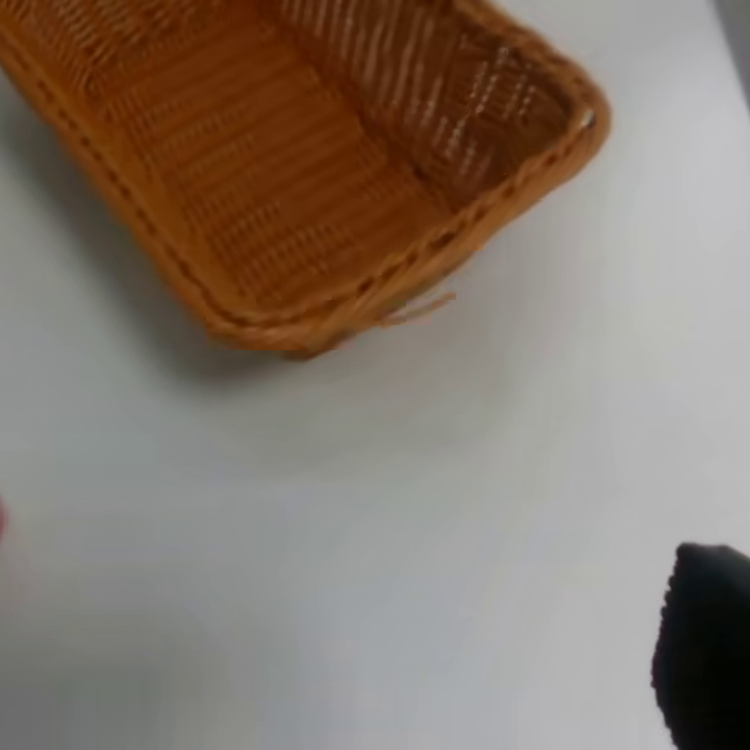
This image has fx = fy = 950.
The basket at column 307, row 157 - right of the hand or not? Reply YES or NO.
YES.
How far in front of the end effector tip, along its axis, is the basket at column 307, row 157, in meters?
0.397
